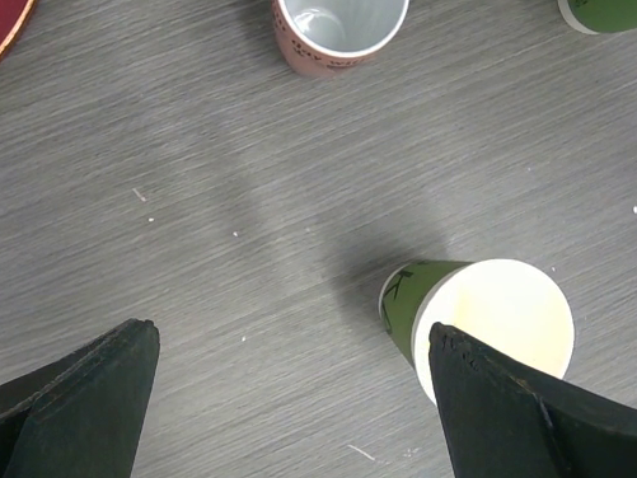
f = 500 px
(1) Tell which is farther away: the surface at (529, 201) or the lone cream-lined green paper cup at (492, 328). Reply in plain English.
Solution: Between the surface at (529, 201) and the lone cream-lined green paper cup at (492, 328), the object deeper in the scene is the surface at (529, 201).
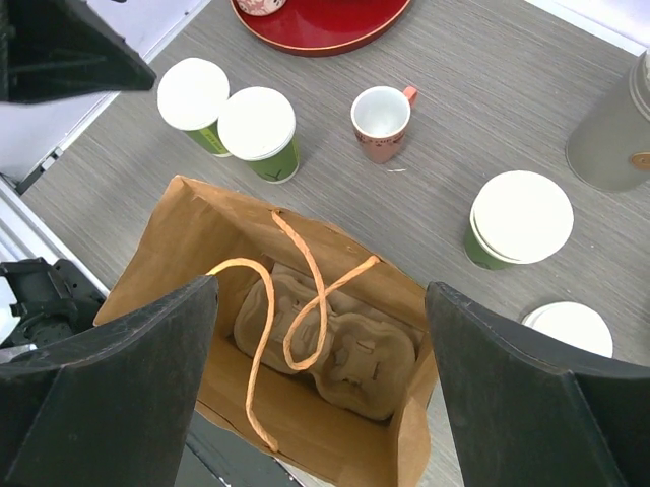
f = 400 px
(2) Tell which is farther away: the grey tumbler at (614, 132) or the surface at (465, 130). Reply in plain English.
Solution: Between the grey tumbler at (614, 132) and the surface at (465, 130), the object deeper in the scene is the surface at (465, 130).
